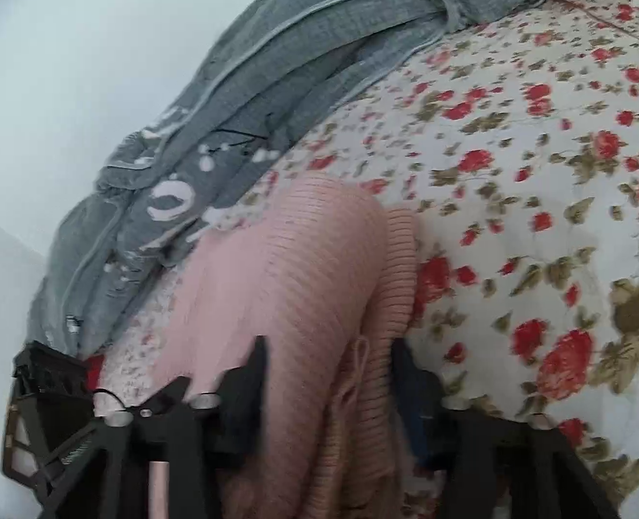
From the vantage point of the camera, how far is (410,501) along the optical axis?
0.249 ft

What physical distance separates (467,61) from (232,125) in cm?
28.7

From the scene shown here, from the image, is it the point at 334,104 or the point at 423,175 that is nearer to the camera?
the point at 423,175

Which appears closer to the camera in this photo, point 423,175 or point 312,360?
point 312,360

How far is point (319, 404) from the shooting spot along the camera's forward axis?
89mm

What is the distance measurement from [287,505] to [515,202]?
15.1cm

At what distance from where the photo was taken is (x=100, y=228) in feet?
1.702

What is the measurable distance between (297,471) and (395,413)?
4.3 cm

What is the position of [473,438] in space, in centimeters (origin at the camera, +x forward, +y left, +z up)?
(5.8, -3.8, -4.5)

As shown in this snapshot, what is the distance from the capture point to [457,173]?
0.493 ft

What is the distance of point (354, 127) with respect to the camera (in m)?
0.281

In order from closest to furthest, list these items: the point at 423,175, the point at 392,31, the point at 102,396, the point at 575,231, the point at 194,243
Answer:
1. the point at 575,231
2. the point at 423,175
3. the point at 392,31
4. the point at 194,243
5. the point at 102,396

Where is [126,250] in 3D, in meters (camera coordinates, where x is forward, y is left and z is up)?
(0.481, 0.362, 0.019)

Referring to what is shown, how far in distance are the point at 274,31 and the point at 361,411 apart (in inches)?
14.33

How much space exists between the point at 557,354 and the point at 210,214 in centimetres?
44.7

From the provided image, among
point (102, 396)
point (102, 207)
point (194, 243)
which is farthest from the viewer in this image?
point (102, 396)

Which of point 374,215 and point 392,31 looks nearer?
point 374,215

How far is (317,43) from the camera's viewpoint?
0.900ft

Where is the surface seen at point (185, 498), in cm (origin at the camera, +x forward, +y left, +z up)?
(4.2, 2.8, -4.8)

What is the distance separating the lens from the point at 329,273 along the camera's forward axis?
0.322ft

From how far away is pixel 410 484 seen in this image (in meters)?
0.080

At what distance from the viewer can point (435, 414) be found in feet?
0.227

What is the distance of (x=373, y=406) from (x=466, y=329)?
1.76 inches
